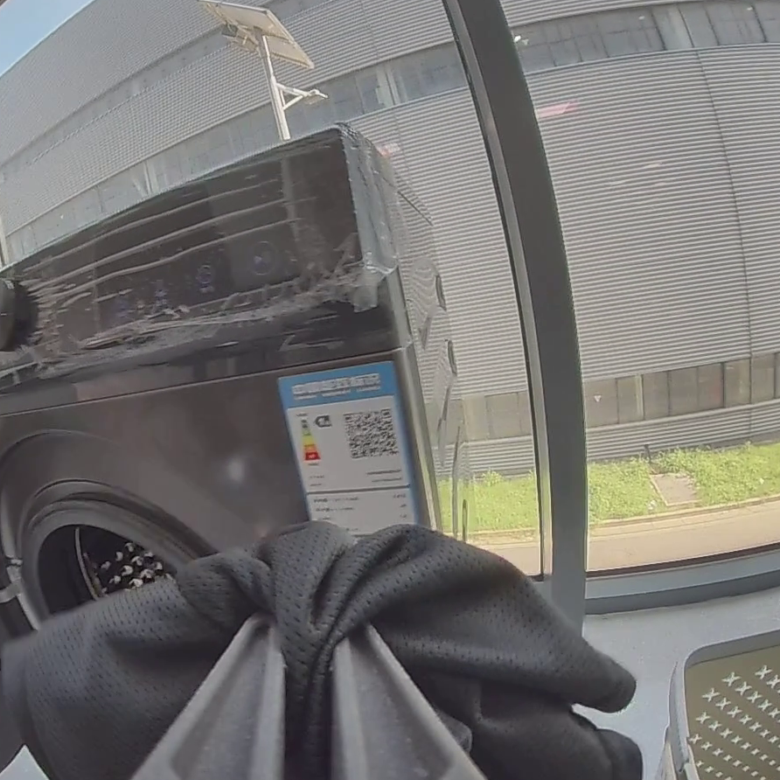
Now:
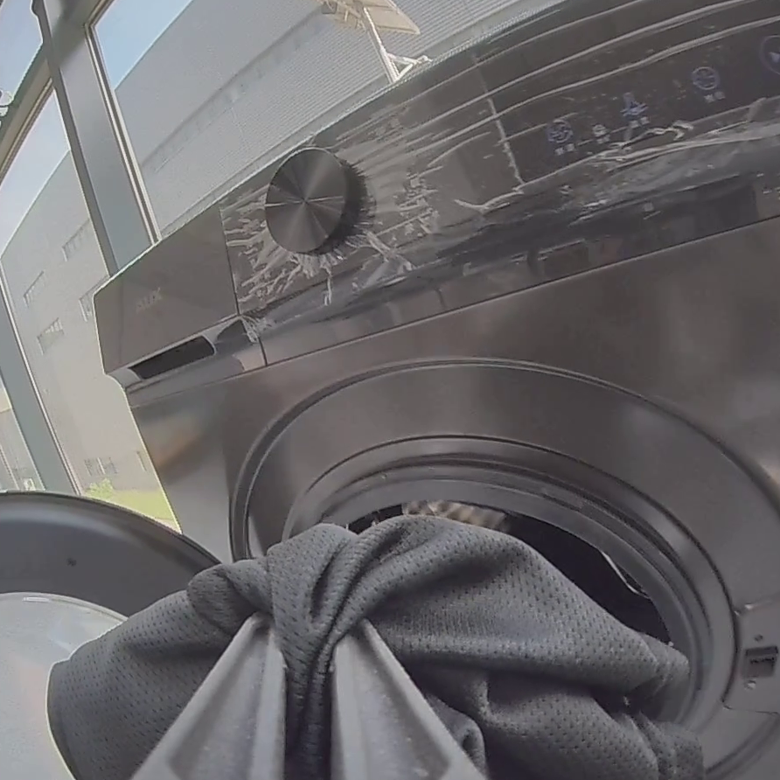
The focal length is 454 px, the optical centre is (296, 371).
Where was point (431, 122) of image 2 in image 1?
[65, 276]
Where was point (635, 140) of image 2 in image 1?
[155, 315]
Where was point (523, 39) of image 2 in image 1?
[120, 226]
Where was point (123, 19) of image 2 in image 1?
[6, 25]
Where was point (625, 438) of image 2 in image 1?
[179, 501]
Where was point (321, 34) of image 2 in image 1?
[165, 82]
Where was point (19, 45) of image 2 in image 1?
out of view
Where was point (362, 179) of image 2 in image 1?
[36, 303]
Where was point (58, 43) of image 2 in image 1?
out of view
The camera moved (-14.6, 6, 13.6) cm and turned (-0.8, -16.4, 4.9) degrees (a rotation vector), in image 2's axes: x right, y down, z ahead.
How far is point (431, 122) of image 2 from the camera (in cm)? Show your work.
Same point in image 1: (65, 276)
Lens distortion: too large to triangulate
Depth by eye ≈ 20.2 cm
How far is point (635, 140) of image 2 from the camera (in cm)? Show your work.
Same point in image 1: (155, 315)
Lens distortion: too large to triangulate
Depth by eye ≈ 14.6 cm
